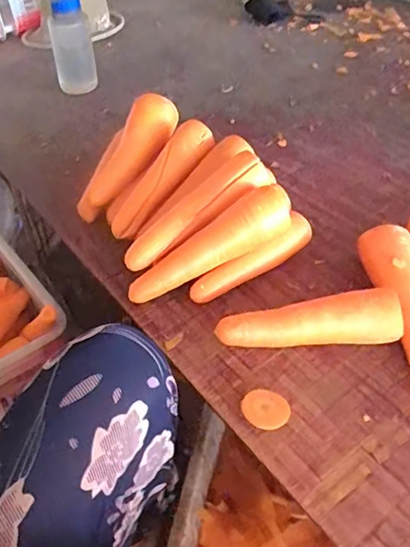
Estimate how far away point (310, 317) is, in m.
0.49
